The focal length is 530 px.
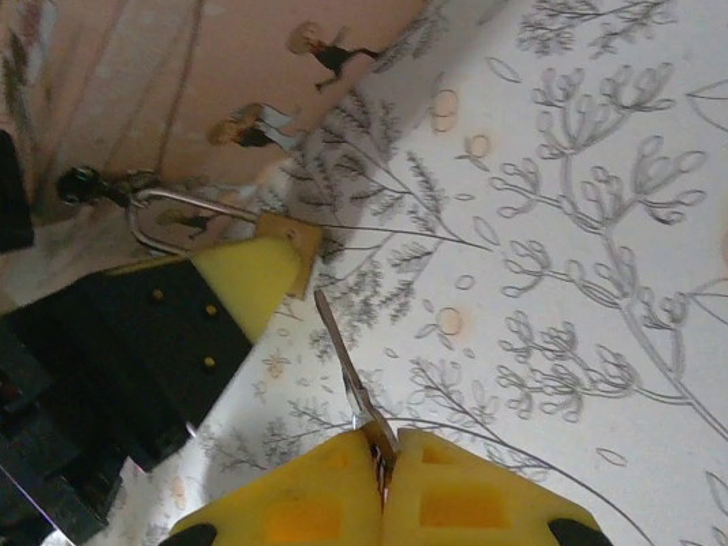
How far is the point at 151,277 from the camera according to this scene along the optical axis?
0.552 feet

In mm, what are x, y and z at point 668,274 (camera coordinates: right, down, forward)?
(73, 0, 124)

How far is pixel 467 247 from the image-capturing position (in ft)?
0.54

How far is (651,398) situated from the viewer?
0.13m

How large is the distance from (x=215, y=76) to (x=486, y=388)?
0.13 metres

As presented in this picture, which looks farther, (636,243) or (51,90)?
(51,90)

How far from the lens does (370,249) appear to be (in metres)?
0.19

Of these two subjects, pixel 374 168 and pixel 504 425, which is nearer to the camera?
pixel 504 425

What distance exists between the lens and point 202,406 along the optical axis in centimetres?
17.5

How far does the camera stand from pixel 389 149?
186mm

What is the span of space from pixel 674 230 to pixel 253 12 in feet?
0.42

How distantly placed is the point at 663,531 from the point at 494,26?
143 millimetres

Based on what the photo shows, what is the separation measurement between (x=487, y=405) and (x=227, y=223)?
6.00 inches

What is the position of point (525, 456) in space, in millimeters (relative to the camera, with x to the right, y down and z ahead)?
(46, 52, 151)

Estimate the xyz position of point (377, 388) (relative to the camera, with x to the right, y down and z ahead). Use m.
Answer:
(0.005, 0.041, 0.191)

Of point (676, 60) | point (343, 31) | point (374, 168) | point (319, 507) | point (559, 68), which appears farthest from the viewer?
point (374, 168)

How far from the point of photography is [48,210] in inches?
7.91

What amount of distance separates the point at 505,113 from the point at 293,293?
0.331 feet

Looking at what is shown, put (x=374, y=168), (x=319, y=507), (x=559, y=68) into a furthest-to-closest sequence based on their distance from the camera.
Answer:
(x=374, y=168) > (x=559, y=68) > (x=319, y=507)

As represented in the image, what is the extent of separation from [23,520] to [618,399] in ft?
0.62

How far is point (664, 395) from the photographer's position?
0.12 meters

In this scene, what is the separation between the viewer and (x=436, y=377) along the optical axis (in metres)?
0.17
